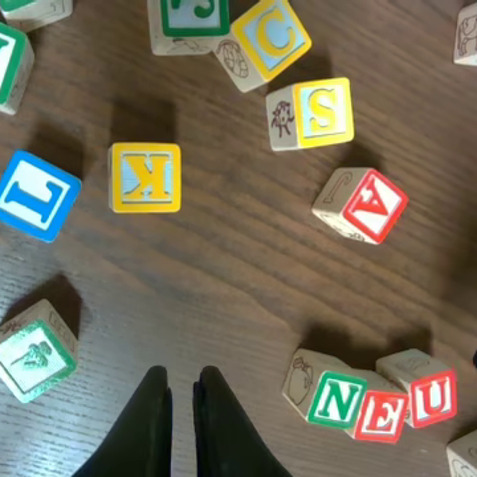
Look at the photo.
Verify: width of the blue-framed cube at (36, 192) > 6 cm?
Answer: no
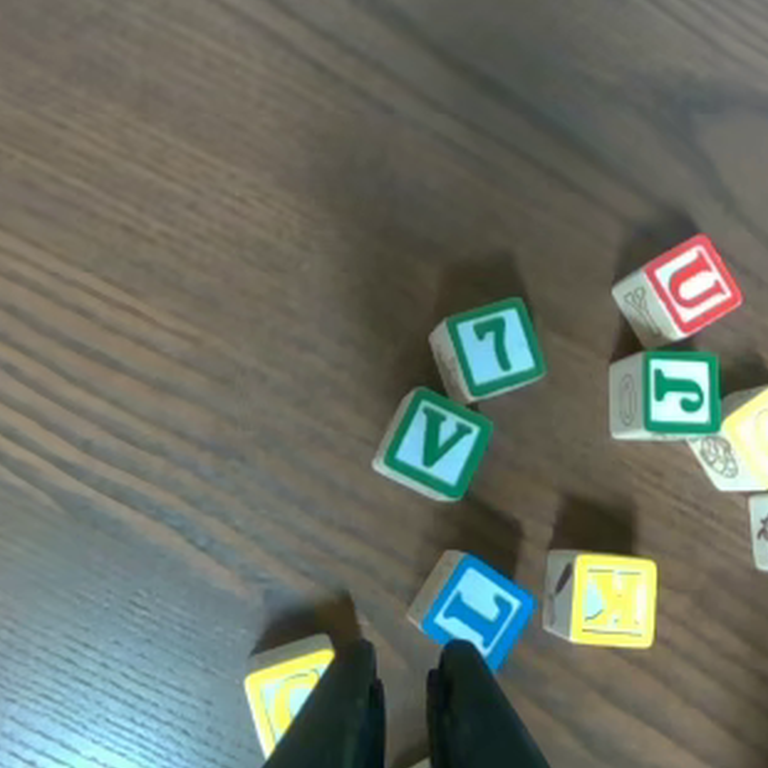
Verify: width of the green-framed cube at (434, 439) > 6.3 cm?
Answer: no
